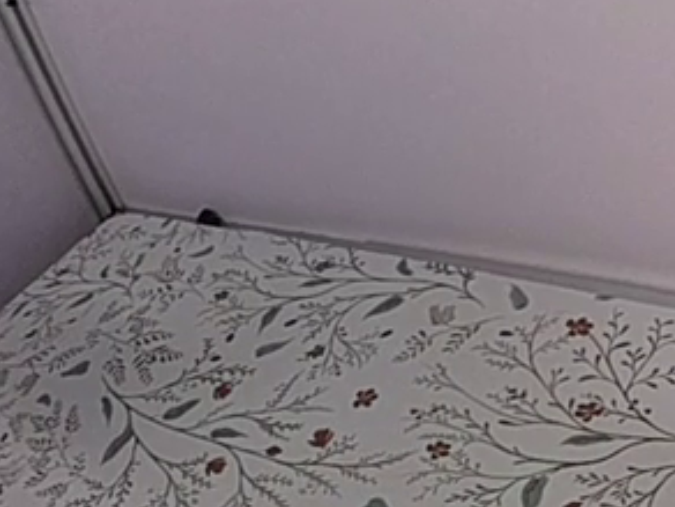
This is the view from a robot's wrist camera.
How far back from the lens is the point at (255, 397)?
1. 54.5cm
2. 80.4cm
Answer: 1.
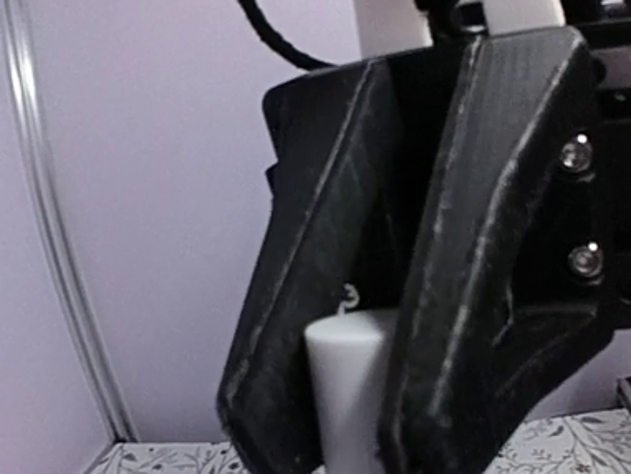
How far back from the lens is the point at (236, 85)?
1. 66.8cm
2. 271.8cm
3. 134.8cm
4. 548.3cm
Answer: 1.
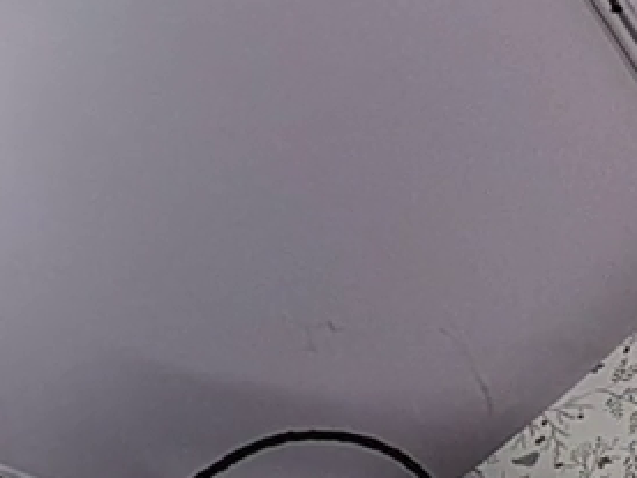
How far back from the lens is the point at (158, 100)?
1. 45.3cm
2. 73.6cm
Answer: 2.
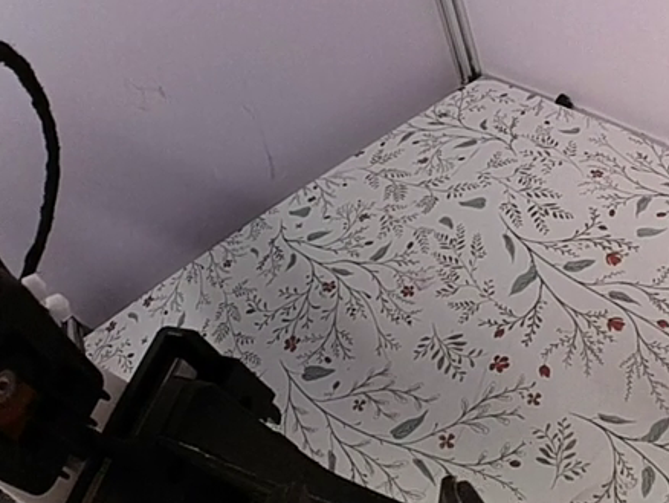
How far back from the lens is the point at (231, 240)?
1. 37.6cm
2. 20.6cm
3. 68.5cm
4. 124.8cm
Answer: 3.
